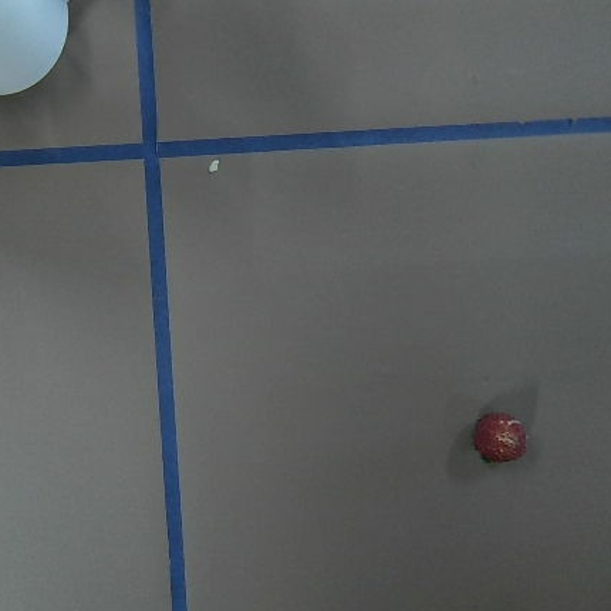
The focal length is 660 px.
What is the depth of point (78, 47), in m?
0.408
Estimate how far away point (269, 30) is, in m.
0.408
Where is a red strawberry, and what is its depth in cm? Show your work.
Position in the image: (499, 439)
Edges: (500, 412), (500, 461)
Apparent size = 461 - 412 = 49 px
Real size ~ 2.9 cm
Distance = focal length * real size / apparent size = 660 * 2.9 / 49 = 39.1 cm
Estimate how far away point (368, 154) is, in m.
0.414
